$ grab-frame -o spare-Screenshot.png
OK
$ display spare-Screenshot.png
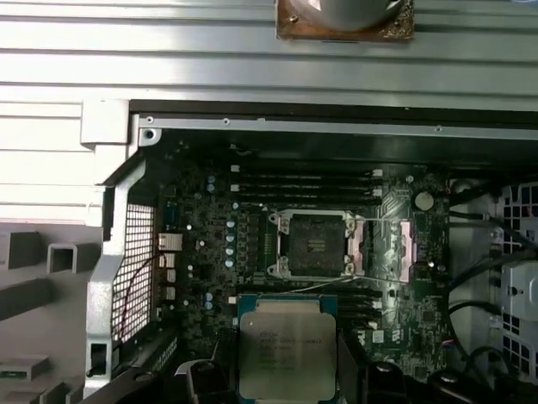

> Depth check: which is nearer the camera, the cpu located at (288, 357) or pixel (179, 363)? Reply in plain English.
The cpu located at (288, 357) is closer to the camera.
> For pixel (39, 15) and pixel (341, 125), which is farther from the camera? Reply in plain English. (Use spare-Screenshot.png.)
Pixel (39, 15) is deeper.
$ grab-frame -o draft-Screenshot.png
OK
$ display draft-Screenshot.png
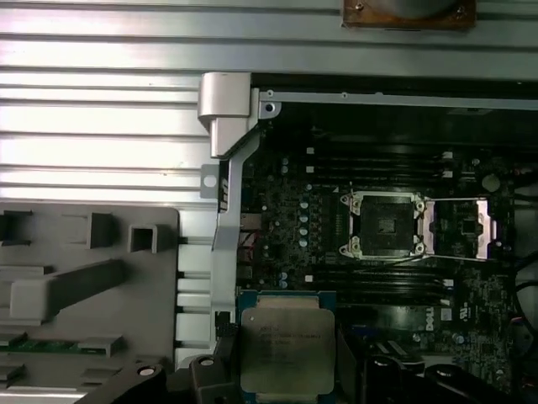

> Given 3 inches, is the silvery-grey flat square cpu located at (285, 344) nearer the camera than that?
no
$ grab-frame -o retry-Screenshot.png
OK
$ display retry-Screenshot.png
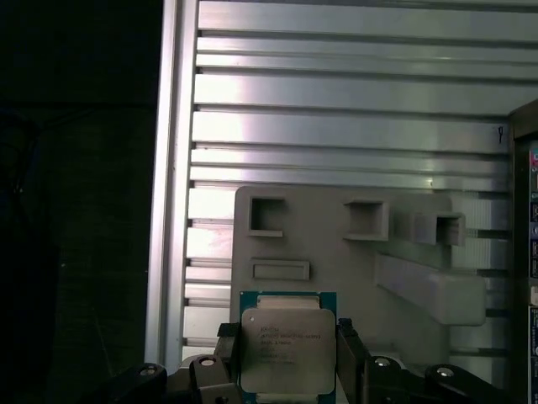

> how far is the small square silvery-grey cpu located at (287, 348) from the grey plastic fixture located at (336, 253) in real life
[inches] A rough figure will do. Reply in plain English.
roughly 8 inches
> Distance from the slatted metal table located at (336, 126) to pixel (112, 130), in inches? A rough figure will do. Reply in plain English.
Somewhere around 42 inches.
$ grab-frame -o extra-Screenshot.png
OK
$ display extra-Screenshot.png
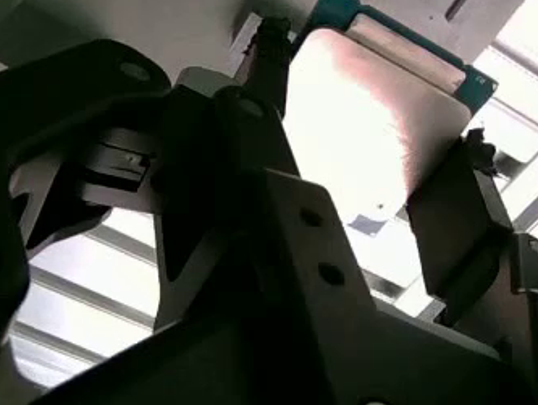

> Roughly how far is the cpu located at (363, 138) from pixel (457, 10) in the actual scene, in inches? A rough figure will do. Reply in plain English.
My estimate is 3 inches.
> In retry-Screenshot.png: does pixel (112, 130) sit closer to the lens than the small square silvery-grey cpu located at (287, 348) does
no
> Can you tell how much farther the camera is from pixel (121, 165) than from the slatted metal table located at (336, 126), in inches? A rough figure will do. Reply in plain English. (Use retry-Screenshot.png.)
Around 33 inches, I think.
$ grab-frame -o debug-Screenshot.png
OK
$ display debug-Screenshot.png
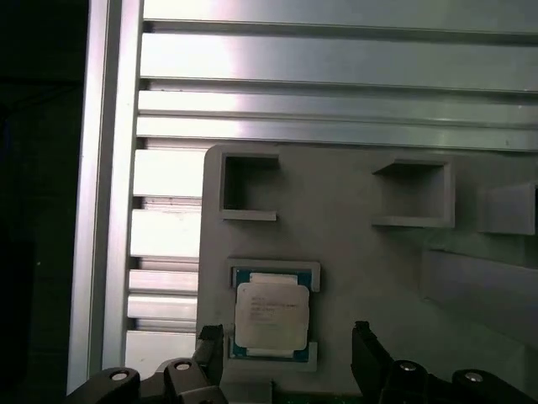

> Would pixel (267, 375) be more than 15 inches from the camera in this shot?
no
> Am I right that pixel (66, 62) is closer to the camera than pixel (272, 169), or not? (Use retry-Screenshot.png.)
no
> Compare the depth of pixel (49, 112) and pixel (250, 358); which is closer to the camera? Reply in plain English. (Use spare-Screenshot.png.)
Pixel (250, 358) is the nearer one.
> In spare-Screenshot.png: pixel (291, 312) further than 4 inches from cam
yes
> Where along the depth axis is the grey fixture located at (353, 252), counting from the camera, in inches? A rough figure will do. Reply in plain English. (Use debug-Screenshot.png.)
8 inches, roughly.
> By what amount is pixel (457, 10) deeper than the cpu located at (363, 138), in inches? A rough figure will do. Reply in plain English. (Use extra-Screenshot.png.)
Depth difference is 2 inches.
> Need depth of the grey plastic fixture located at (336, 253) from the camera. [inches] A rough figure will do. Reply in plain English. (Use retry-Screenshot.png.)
Its depth is about 13 inches.
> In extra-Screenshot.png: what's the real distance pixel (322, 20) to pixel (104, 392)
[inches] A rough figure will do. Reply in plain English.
That's roughly 4 inches.
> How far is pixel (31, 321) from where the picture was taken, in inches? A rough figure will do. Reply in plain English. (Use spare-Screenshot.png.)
Roughly 15 inches.
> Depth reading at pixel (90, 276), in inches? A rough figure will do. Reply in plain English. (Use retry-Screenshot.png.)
Its depth is about 46 inches.
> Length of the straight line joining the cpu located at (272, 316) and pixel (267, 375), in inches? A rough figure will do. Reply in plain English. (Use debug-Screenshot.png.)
Roughly 2 inches in a straight line.
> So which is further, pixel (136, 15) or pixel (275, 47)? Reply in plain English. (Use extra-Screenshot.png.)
Pixel (136, 15) is further.
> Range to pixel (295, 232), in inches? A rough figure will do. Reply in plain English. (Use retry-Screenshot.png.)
Depth: 13 inches.
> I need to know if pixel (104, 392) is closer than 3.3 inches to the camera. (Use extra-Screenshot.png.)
yes
